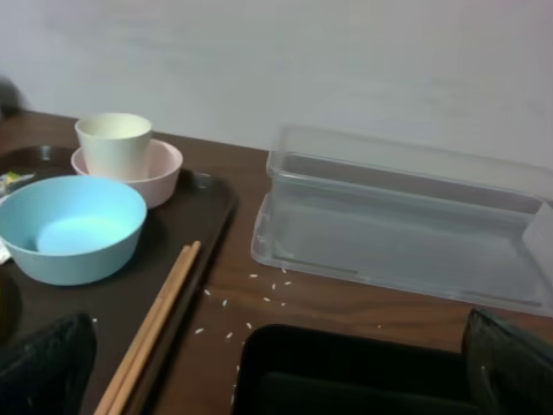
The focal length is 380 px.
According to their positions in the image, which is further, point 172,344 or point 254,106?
point 254,106

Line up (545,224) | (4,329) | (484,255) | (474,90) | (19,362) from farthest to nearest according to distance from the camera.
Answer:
(474,90)
(545,224)
(484,255)
(4,329)
(19,362)

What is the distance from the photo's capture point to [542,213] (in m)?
0.417

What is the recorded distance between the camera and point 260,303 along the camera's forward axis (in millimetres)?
328

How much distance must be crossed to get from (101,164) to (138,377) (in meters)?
0.220

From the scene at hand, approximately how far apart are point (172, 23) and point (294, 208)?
373mm

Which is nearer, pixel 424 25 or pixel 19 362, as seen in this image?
pixel 19 362

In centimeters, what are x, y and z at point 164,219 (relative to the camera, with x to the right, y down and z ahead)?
(-12.4, 1.3, 40.9)

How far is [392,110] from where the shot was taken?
0.567 meters

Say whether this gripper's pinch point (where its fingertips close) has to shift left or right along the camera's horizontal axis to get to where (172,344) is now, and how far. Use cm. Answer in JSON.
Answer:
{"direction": "left", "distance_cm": 7.7}

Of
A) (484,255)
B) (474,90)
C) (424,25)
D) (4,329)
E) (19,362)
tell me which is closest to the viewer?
(19,362)

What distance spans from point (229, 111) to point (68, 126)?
0.260 m

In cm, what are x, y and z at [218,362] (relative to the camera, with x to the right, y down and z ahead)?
(-4.3, 11.3, 27.3)

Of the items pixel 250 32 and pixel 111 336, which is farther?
pixel 250 32

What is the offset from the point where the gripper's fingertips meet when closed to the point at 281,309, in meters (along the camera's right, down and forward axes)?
(0.006, 0.054, 0.231)

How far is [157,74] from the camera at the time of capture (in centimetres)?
58.1

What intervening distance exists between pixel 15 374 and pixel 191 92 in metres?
0.571

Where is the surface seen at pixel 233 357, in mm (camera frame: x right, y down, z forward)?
(-32, 112, 278)

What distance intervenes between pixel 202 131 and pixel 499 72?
17.80 inches

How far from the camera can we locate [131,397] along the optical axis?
0.238 metres

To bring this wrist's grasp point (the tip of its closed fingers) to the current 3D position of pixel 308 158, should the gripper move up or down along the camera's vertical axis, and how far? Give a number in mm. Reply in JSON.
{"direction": "up", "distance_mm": 92}

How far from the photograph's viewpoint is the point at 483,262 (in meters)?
0.355

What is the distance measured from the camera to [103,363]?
25.7 centimetres

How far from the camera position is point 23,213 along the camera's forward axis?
32.6 centimetres

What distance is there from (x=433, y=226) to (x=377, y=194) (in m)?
0.068

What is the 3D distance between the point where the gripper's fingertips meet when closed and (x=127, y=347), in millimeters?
216

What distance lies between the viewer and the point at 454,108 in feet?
1.824
